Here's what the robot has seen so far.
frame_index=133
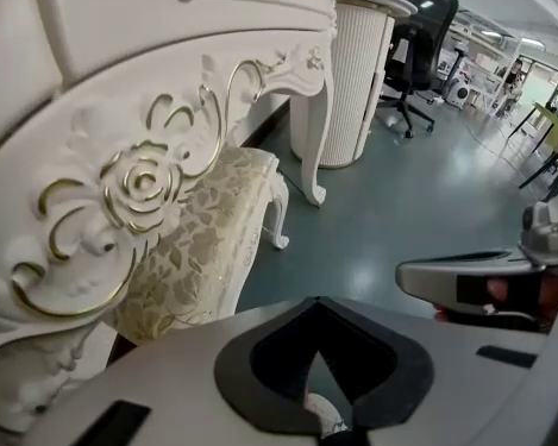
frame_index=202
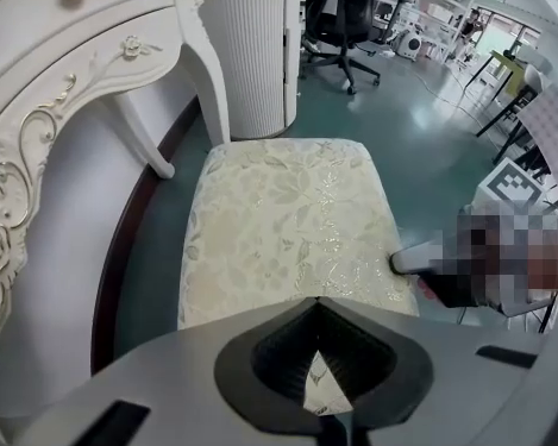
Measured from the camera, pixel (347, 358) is 74mm away.
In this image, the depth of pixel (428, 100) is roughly 1050mm.
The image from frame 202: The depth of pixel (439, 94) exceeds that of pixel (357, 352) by 1059mm.
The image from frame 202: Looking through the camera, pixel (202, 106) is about 414mm away.
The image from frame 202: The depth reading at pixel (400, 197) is 682mm.
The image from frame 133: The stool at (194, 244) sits 211mm from the camera.
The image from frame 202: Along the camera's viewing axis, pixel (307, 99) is 985mm out.
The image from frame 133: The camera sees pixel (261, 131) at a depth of 1013mm.
